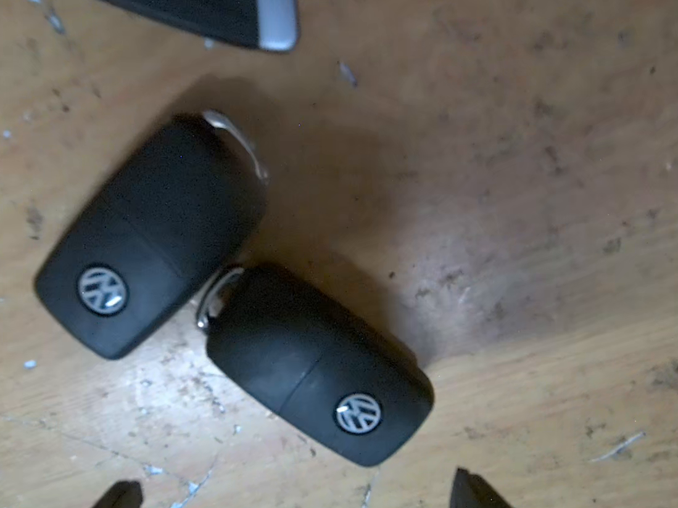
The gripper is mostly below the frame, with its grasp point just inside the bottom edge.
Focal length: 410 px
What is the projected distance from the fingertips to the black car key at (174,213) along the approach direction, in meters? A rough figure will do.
About 0.03 meters.
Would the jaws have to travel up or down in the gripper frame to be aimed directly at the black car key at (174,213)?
Up.
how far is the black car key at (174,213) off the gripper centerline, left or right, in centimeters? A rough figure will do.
3 centimeters to the left.
